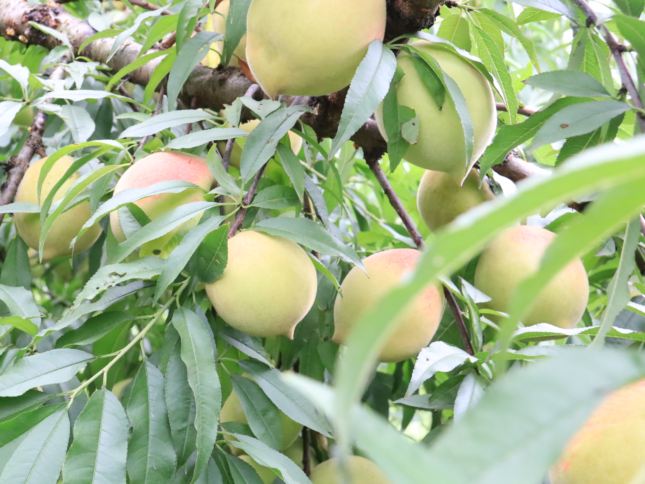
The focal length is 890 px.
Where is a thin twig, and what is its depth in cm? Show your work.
Position in the image: (418, 241)
Endpoints: (368, 153), (473, 352)
Apparent size = sqrt((473 - 368)^2 + (352 - 153)^2) = 225 px
Physical size ≈ 15.7 cm
Depth = focal length * physical size / apparent size = 890 * 15.7 / 225 = 62.1 cm
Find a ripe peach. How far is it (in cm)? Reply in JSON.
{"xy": [319, 4], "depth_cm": 48.2}
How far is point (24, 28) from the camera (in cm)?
86.3
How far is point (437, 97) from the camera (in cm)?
50.9
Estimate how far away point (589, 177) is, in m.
0.264
